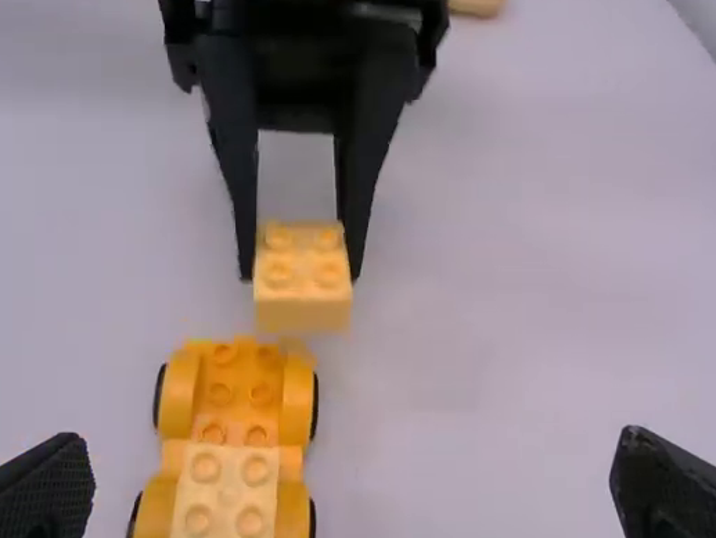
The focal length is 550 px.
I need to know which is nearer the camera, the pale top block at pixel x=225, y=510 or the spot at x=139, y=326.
pale top block at pixel x=225, y=510
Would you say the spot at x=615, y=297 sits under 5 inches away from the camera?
No
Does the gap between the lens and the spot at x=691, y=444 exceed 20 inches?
No
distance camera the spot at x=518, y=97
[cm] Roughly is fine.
39
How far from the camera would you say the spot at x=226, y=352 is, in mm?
213
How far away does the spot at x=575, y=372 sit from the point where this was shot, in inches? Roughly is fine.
11
